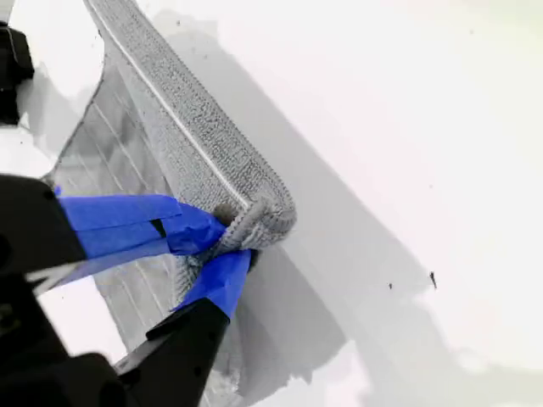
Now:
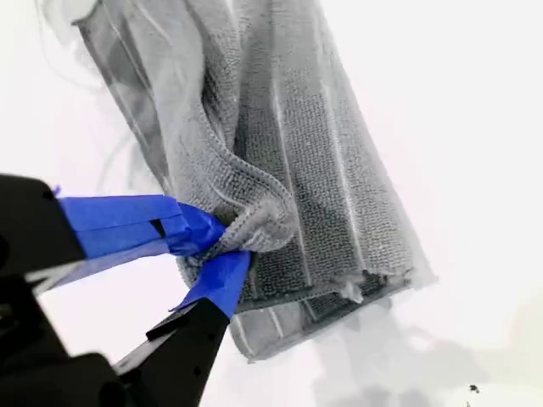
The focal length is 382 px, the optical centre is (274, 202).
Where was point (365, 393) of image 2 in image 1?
out of view
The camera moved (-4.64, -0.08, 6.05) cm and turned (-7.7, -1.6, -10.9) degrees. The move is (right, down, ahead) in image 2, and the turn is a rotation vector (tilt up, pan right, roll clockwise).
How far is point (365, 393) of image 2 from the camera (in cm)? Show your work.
Same point in image 1: out of view, so can't triangulate
Estimated depth ≈ 20.3 cm
